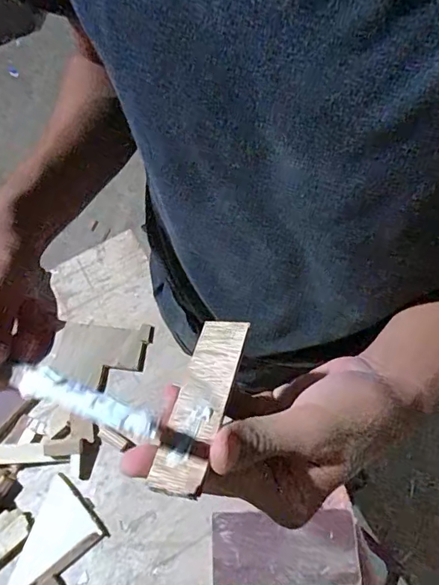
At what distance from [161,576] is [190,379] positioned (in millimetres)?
548

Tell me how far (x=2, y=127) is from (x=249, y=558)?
1.964 metres

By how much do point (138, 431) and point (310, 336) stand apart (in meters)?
0.222

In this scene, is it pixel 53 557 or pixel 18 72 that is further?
pixel 18 72

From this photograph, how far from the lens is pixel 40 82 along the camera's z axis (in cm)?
211.6

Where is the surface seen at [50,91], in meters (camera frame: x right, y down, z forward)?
(-0.762, -0.907, 2.140)

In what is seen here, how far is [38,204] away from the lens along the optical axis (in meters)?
0.327

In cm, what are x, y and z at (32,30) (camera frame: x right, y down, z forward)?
(-85.4, -119.2, 215.7)

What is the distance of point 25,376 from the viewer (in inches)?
8.70

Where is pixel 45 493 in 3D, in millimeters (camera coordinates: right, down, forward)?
(-255, 294, 701)

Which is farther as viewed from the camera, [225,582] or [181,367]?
[181,367]

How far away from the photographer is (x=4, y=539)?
0.677 meters

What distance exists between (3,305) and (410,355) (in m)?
0.233

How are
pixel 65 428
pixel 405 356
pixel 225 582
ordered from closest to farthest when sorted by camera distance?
pixel 405 356
pixel 225 582
pixel 65 428

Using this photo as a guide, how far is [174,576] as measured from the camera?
25.82 inches

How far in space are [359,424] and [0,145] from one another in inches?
82.27

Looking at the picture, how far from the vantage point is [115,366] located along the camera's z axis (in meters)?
0.780

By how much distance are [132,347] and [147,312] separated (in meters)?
0.067

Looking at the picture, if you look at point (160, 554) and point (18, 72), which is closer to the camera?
point (160, 554)

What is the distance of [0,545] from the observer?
0.674 m

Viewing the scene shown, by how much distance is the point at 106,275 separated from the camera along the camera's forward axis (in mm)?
857

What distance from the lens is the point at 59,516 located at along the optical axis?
2.259 ft

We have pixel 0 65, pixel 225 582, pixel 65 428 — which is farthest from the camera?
pixel 0 65
